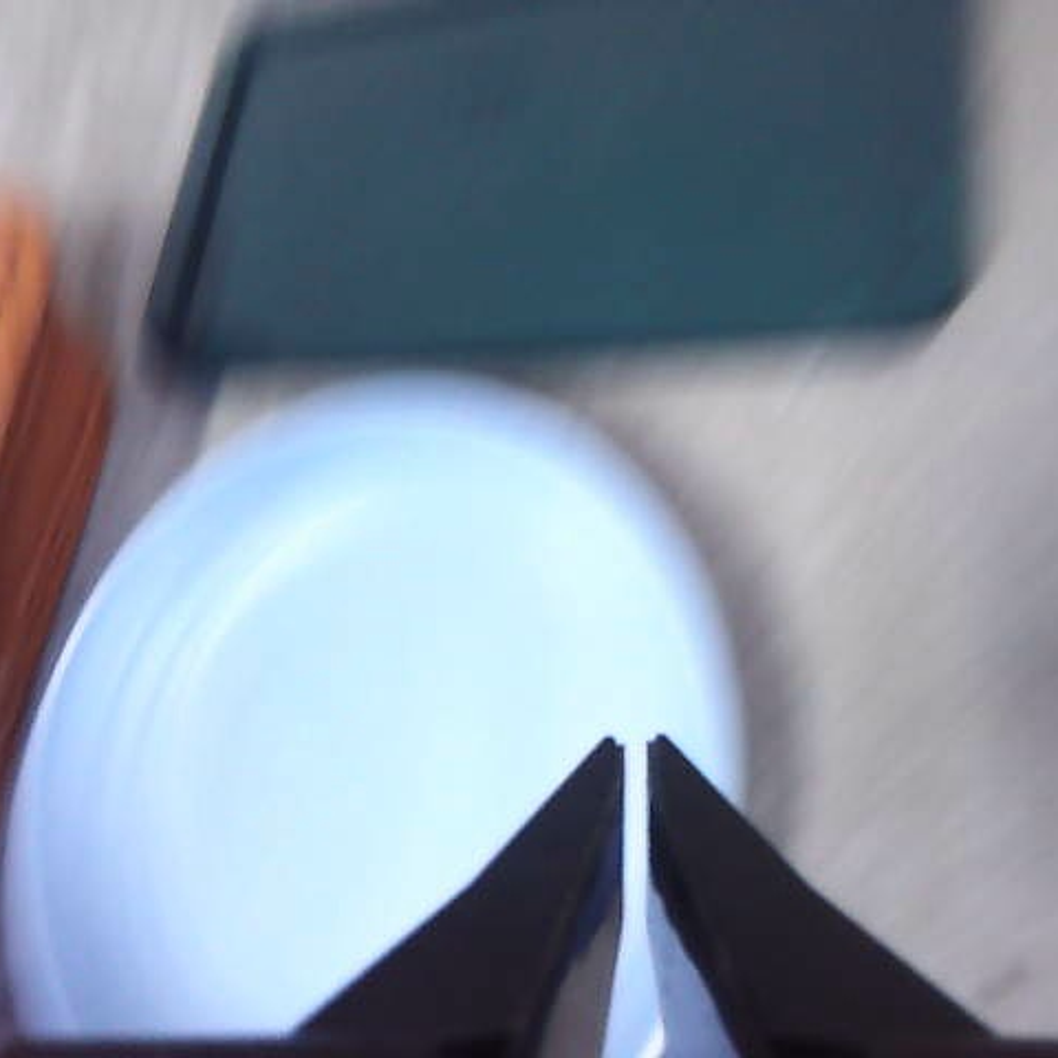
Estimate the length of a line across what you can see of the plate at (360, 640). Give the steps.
Actual span ~ 19.9 cm
Edge pixels: (7, 867), (674, 520)
Span in the image = sqrt((674 - 7)**2 + (867 - 520)**2) = 752 px
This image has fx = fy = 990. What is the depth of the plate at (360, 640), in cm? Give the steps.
Distance from the camera = focal length * actual span / span in the image = 990 * 19.9 / 752 = 26.2 cm
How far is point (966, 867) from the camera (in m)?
0.208
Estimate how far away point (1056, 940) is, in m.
0.198
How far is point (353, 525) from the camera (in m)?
0.296
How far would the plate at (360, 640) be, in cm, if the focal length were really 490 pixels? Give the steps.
Distance from the camera = focal length * actual span / span in the image = 490 * 19.9 / 752 = 13.0 cm
